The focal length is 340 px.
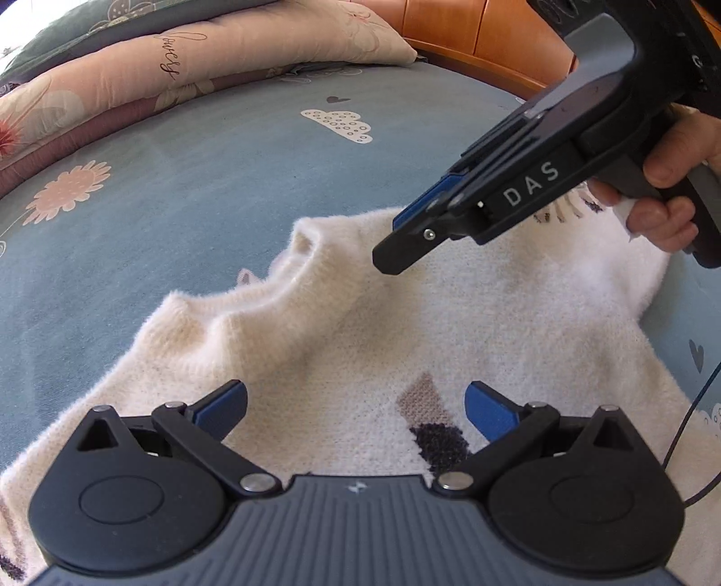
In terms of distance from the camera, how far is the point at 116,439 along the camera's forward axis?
2.59 inches

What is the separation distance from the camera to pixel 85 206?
280 millimetres

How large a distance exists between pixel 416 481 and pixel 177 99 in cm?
67.8

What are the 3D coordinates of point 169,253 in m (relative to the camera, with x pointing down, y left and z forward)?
(-0.042, 0.152, 0.241)

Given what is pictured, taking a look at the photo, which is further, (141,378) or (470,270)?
(470,270)

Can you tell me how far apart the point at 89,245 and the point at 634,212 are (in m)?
0.404

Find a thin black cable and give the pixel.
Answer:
(684, 421)

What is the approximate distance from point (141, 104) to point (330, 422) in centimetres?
60.7

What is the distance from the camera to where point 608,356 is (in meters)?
0.194

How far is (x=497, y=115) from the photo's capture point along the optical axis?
0.505m

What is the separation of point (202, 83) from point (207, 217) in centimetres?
43.3

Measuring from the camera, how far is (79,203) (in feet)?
0.936

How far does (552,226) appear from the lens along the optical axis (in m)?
0.283

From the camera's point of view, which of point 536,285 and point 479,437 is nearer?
point 479,437

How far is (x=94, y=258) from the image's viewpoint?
0.763 feet

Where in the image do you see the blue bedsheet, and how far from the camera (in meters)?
(189, 189), 0.295 meters

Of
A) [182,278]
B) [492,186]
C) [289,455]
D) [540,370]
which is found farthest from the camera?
[182,278]

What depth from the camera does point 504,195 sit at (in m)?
0.097

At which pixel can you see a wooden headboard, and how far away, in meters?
(473, 32), 0.598 meters

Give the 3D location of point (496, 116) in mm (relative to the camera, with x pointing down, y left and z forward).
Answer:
(-341, -253, 501)

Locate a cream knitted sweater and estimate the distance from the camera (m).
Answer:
(405, 325), 0.204 m
